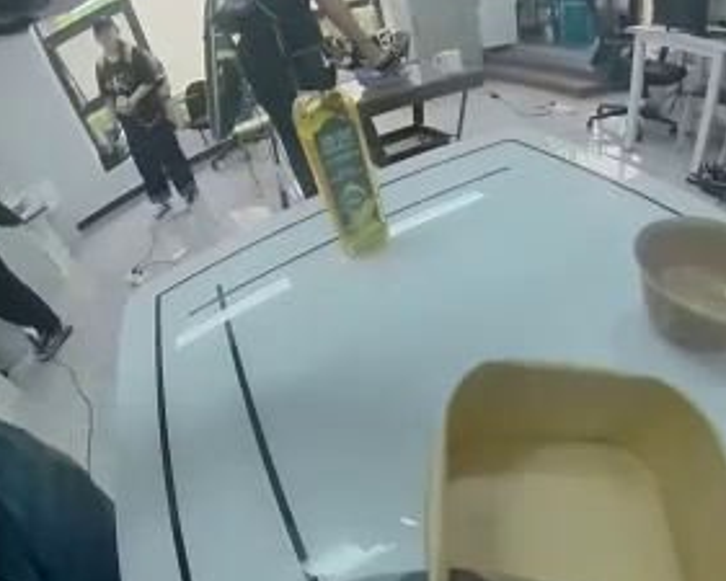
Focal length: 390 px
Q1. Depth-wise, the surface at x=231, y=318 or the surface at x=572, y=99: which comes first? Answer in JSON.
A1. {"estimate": "surface at x=231, y=318"}

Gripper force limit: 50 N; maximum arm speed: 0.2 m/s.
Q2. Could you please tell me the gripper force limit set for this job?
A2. 50 N

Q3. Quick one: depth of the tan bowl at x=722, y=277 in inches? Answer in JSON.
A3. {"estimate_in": 8.6}

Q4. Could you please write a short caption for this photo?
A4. A bottle of yellow liquid and two tan containers sit on a white table in a busy workspace.

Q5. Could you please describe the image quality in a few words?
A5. Somewhat blurry and hazy, with bright reflections.

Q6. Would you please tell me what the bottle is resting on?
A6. The bottle is standing on a white table with black lines on it.

